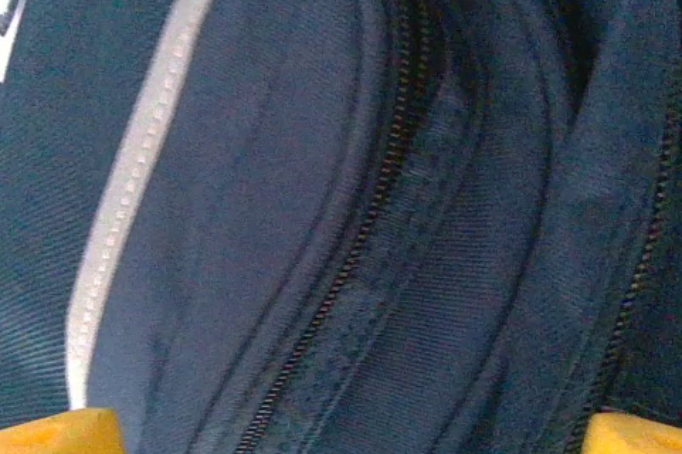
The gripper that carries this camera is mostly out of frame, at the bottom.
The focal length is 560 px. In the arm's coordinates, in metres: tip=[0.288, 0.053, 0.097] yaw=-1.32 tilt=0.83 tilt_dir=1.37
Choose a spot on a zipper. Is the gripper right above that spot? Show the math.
Zipper: pixel (576, 437)
Where the gripper would land: (567, 330)
Gap right in the picture ≈ 0.024 m
Gap up in the picture ≈ -0.004 m
Picture right, in the arm's axes = (cos(yaw), sin(yaw)) = (cos(-1.32), sin(-1.32)) = (0.248, -0.969)
Picture up, in the arm's axes = (-sin(yaw), cos(yaw)) = (0.969, 0.248)
Move = gap right × picture right + gap up × picture up = 0.024 × (0.248, -0.969) + (-0.004) × (0.969, 0.248) = (0.002, -0.024) m
New position = tip + move = (0.288, 0.053) + (0.002, -0.024) = (0.290, 0.029) m
Length of the move = √(0.002² + (-0.024)²) = 0.024 m
Lined up (within 0.02 m)? 0.024 ≥ 0.02, so no
